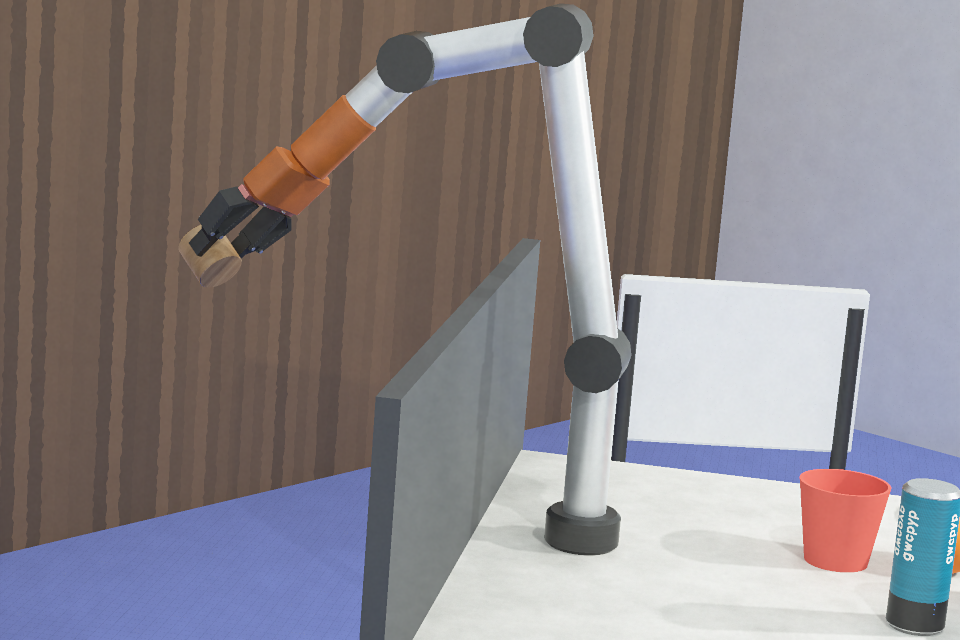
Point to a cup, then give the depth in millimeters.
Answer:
(841, 517), 1931 millimeters

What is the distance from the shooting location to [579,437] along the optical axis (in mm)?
1934

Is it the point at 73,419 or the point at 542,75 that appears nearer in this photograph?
the point at 542,75

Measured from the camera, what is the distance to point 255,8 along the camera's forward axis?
4.478 meters

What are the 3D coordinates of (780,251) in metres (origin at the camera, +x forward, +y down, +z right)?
(5.910, -0.202, 0.888)

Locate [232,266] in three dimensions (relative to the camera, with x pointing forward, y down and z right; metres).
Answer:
(1.998, -0.053, -0.247)

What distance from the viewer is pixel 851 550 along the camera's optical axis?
1.944 m

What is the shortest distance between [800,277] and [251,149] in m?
1.986

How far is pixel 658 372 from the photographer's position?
337.4 cm

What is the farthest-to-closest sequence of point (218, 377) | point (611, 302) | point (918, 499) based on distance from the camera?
point (218, 377), point (611, 302), point (918, 499)

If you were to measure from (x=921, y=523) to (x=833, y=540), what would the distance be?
0.584ft

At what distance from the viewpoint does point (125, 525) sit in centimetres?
449.3

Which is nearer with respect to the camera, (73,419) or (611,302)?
(611,302)

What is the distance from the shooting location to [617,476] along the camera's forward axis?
7.256 ft

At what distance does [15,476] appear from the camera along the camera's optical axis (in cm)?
423.8

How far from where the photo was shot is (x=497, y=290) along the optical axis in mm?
1960

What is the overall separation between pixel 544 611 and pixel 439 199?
3.334 metres

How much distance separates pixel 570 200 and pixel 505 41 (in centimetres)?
16.1
